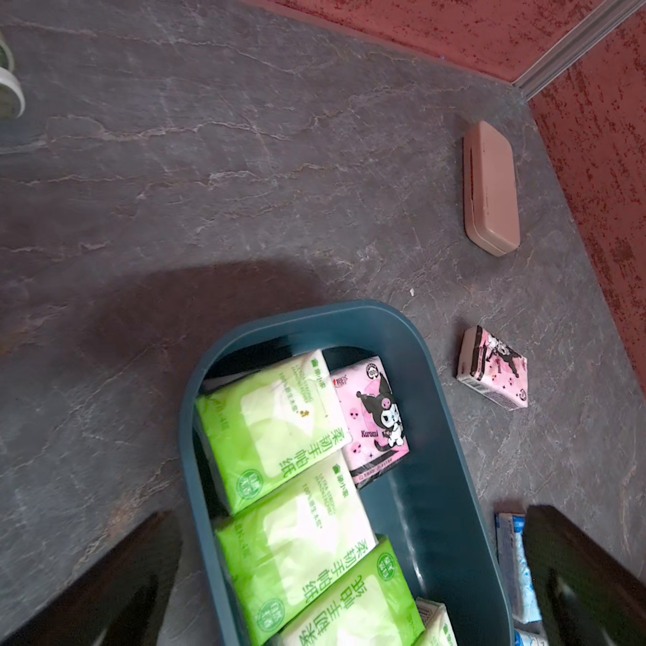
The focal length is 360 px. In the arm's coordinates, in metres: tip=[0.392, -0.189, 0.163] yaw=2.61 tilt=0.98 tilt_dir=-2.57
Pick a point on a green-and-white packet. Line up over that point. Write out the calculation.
Green-and-white packet: at (301, 536)
Where the gripper would land: (242, 502)
Gap right in the image ≈ 0.031 m
Gap up in the image ≈ -0.015 m
Image right, in the arm's axes = (cos(yaw), sin(yaw)) = (cos(2.61), sin(2.61)) = (-0.862, 0.507)
Image up, in the arm's axes = (-sin(yaw), cos(yaw)) = (-0.507, -0.862)
Move = gap right × image right + gap up × image up = 0.031 × (-0.862, 0.507) + (-0.015) × (-0.507, -0.862) = (-0.019, 0.029) m
Goal = tip + move = (0.392, -0.189) + (-0.019, 0.029) = (0.373, -0.160) m
Length of the move = √((-0.019)² + 0.029²) = 0.035 m
Lined up before moving (within 0.02 m)? 0.035 ≥ 0.02, so no
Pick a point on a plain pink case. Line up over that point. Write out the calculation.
Plain pink case: at (491, 227)
Where the gripper would land: (242, 502)
Gap right in the image ≈ 0.269 m
Gap up in the image ≈ 0.255 m
Image right, in the arm's axes = (cos(yaw), sin(yaw)) = (cos(2.61), sin(2.61)) = (-0.862, 0.507)
Image up, in the arm's axes = (-sin(yaw), cos(yaw)) = (-0.507, -0.862)
Move = gap right × image right + gap up × image up = 0.269 × (-0.862, 0.507) + 0.255 × (-0.507, -0.862) = (-0.361, -0.083) m
Goal = tip + move = (0.392, -0.189) + (-0.361, -0.083) = (0.031, -0.272) m
Length of the move = √((-0.361)² + (-0.083)²) = 0.370 m
Lined up before moving (within 0.02 m)? 0.370 ≥ 0.02, so no
